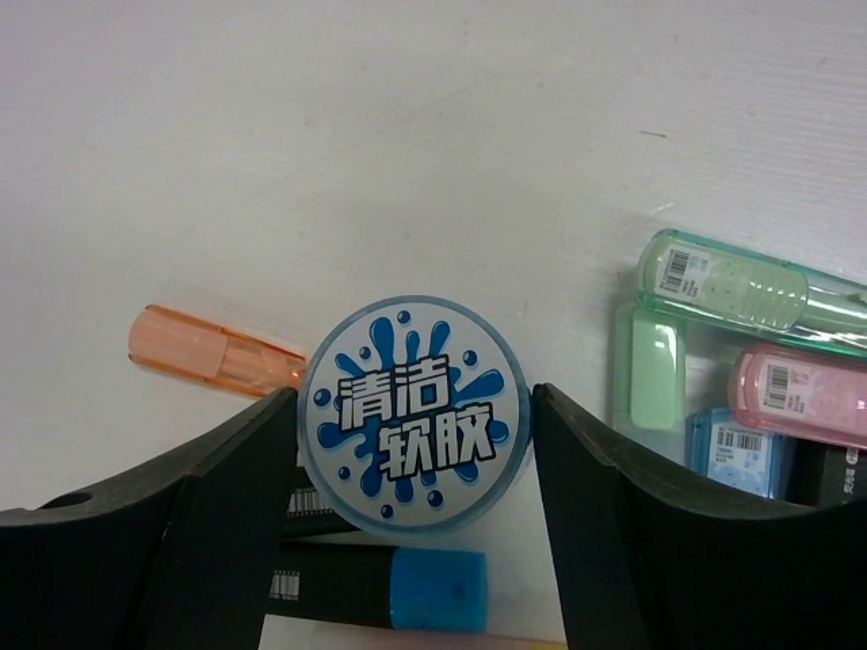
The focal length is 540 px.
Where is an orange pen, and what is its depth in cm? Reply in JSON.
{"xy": [218, 352], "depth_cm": 22.3}
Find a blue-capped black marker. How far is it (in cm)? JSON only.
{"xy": [408, 591], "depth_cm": 18.4}
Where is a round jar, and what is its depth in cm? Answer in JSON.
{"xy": [413, 431], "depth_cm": 13.0}
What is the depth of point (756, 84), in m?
0.209
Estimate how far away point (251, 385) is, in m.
0.220
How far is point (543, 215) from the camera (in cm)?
21.7
